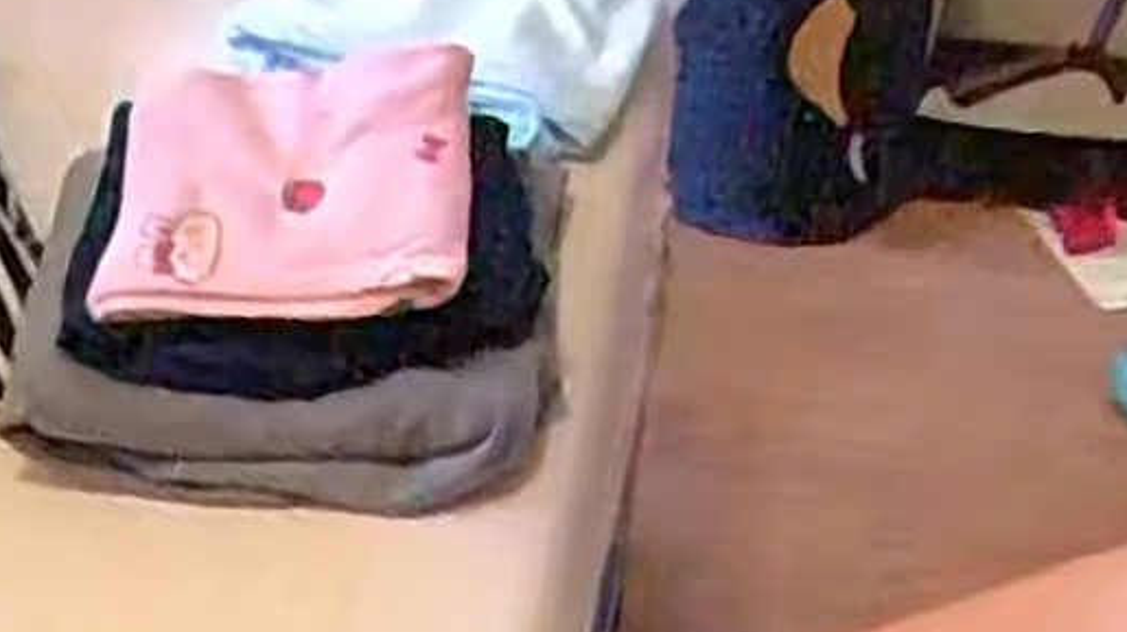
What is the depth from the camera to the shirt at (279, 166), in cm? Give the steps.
Edge pixels: (122, 185), (473, 185)
True span parallel to the image plane ≈ 15.5 cm
Apparent span = 473 - 122 = 351 px
Focal length ≈ 1620 px
Depth = focal length * true span / apparent span = 1620 * 15.5 / 351 = 71.5 cm
